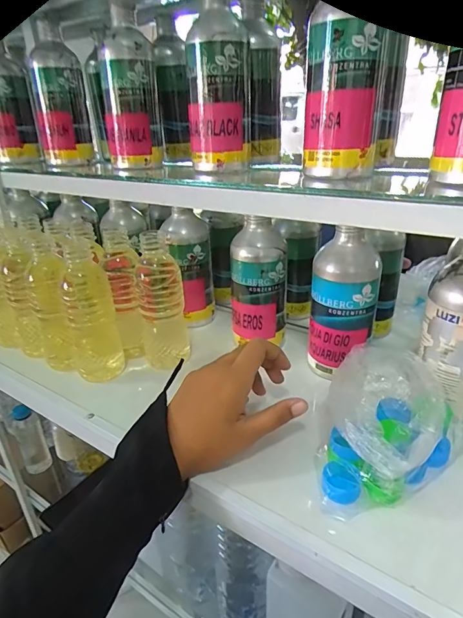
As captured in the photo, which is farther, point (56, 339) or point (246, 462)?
point (56, 339)

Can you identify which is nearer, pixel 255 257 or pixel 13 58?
pixel 255 257

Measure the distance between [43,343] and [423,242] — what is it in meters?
0.576

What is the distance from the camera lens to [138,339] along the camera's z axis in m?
0.535

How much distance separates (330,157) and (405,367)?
0.748ft

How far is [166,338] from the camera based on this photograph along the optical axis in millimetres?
511

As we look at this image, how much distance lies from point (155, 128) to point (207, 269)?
200 millimetres

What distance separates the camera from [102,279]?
1.447 feet

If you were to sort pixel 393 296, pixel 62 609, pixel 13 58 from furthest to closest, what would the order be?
1. pixel 13 58
2. pixel 393 296
3. pixel 62 609

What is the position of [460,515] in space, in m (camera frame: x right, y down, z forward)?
(0.183, 0.166, 0.317)

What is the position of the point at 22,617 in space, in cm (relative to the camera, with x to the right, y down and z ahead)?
(-15.0, 22.1, 28.3)

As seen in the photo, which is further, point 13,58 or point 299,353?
point 13,58

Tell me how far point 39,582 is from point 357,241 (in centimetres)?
40.9

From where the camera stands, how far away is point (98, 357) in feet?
1.586

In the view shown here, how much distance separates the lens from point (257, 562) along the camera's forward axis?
48.0 centimetres

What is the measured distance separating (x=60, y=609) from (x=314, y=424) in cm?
25.8

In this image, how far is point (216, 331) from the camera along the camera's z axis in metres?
0.626

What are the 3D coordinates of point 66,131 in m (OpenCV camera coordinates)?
(-0.239, -0.258, 0.573)

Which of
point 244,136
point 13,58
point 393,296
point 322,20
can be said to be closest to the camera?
point 322,20

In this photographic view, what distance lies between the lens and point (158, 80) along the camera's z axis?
1.751 ft

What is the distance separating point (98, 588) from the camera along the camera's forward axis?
0.309m

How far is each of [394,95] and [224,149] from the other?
0.638ft

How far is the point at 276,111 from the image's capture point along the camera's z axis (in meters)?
0.509
